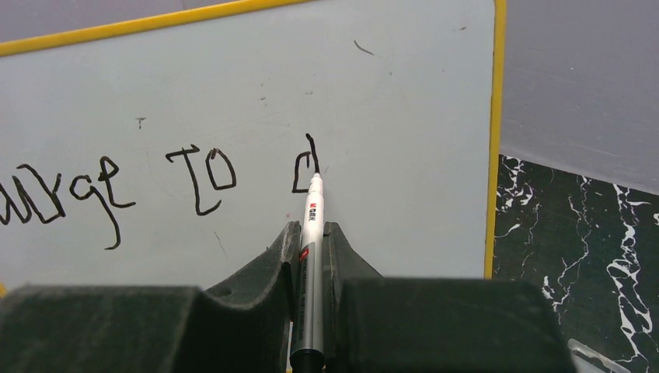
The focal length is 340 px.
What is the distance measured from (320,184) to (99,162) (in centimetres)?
13.3

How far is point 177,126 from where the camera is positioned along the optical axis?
19.3 centimetres

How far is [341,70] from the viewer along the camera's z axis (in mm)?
183

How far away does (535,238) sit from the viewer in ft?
1.23

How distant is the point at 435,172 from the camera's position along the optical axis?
209 millimetres

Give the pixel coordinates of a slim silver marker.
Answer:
(313,206)

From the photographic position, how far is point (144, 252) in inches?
8.99

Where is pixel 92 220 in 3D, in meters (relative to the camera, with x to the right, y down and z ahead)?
(-0.153, 0.020, 0.216)

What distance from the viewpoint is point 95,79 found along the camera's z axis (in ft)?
0.59

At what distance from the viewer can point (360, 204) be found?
21.7 cm

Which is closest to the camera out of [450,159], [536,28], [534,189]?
[450,159]

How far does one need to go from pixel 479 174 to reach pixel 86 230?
0.840 ft

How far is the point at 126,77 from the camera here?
0.593 ft

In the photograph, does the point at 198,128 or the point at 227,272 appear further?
the point at 227,272

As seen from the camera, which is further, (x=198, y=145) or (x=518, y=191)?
(x=518, y=191)

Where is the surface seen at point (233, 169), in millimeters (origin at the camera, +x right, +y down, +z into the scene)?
(-59, -12, 205)

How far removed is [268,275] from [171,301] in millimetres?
54

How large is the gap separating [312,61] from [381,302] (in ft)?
0.55
